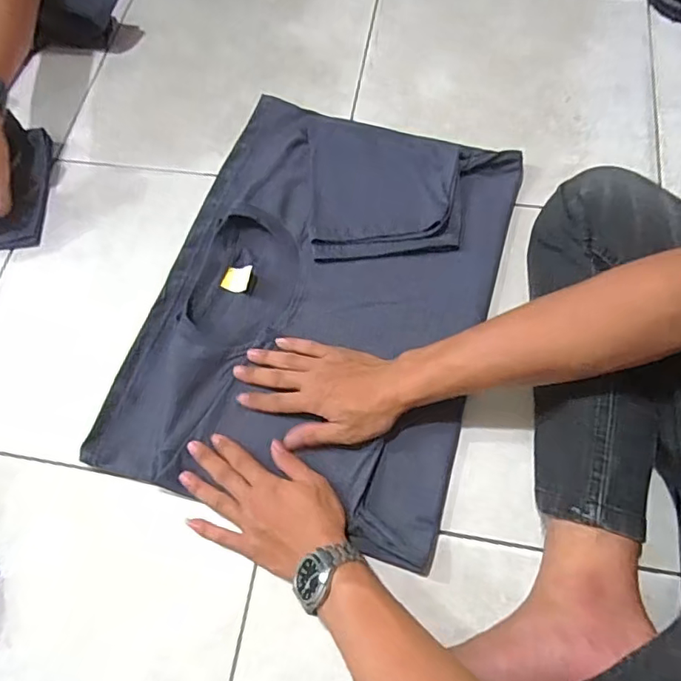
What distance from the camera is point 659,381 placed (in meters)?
0.47

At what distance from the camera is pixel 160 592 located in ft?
1.72

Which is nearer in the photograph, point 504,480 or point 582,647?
point 582,647

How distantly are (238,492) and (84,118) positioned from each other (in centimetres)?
55.5

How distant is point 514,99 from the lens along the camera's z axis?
738 mm

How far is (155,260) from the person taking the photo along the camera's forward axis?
653 millimetres

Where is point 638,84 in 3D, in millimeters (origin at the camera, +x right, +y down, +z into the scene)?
(403, -346, 730)

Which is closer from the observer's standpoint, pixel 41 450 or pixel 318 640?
pixel 318 640

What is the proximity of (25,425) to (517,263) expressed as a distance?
0.59m

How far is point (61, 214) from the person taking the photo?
2.258ft

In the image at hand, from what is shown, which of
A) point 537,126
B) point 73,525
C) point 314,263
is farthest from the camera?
point 537,126

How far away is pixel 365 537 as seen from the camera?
0.52m

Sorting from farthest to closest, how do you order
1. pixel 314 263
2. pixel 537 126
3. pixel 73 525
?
pixel 537 126 > pixel 314 263 > pixel 73 525

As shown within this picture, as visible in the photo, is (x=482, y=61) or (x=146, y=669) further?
(x=482, y=61)

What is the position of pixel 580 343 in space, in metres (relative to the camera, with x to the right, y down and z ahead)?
(0.192, 0.003, 0.430)

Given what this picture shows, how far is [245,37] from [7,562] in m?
0.75

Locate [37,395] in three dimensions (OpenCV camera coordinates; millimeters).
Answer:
(-339, 62, 602)

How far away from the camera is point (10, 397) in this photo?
0.60 metres

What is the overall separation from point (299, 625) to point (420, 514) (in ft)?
0.50

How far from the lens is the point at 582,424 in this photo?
48.2 centimetres

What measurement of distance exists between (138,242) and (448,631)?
0.55 m

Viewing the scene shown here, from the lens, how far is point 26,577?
0.53 m

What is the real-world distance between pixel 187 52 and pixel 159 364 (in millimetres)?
490
